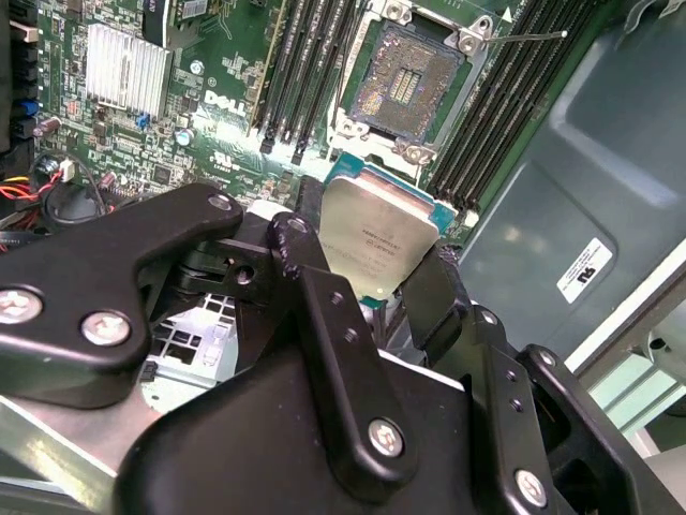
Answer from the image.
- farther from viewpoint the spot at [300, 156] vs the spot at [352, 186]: the spot at [300, 156]
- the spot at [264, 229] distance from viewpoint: 11.0 cm
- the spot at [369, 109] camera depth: 26.3 cm
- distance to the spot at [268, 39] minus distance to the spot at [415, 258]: 9.5 cm
